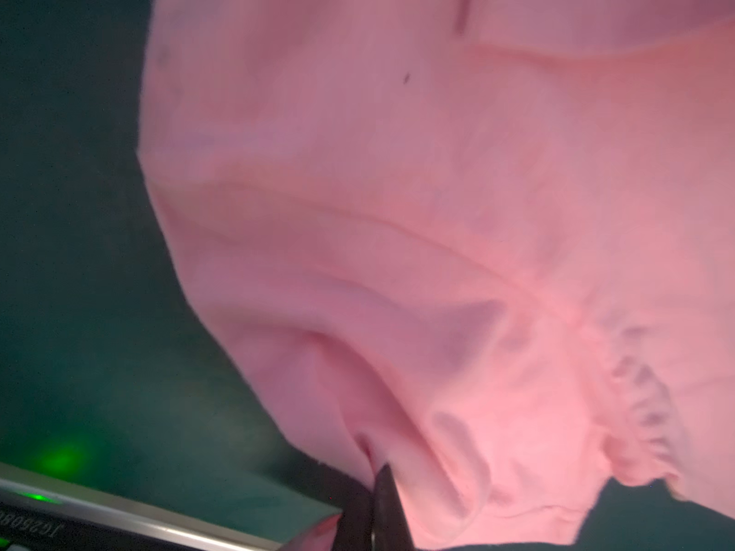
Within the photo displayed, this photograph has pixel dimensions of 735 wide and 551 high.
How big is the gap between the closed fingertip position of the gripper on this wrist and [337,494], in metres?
0.058

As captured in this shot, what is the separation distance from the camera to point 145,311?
0.098 m

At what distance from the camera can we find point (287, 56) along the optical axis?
7.4cm

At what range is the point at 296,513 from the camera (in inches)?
5.34

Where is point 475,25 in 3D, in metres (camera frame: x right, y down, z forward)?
(0.026, -0.055, 0.074)

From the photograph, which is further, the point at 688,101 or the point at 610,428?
the point at 610,428

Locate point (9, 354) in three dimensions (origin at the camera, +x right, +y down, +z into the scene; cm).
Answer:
(-11.2, 2.3, 9.8)

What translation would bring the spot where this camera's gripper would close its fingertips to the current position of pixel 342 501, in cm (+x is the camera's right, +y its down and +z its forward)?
(-1.2, 4.2, 4.3)

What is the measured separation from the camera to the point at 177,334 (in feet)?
0.334

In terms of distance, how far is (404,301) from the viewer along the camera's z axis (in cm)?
10.2

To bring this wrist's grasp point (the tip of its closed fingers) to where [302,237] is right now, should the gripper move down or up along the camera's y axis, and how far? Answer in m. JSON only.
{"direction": "up", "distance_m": 0.063}

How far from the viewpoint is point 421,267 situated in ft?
0.319

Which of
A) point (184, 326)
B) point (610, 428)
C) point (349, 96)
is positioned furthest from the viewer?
point (610, 428)

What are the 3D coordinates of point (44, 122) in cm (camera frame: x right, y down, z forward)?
(-8.1, -3.6, 7.9)

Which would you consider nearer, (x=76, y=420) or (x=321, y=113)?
(x=321, y=113)

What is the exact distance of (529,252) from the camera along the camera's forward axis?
96 mm

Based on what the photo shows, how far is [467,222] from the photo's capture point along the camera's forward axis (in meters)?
0.093

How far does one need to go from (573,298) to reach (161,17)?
0.451 feet

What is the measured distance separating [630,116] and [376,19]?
0.073 m

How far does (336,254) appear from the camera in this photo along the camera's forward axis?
95 mm

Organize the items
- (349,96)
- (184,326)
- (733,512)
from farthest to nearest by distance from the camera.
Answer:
(733,512), (184,326), (349,96)

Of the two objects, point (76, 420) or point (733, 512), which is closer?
point (76, 420)

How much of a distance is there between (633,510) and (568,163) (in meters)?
0.189

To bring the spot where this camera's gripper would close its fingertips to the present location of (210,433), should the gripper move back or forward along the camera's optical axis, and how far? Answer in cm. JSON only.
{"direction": "forward", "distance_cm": 2.3}

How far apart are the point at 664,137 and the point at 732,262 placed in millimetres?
53

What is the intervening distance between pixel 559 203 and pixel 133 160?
12.0 cm
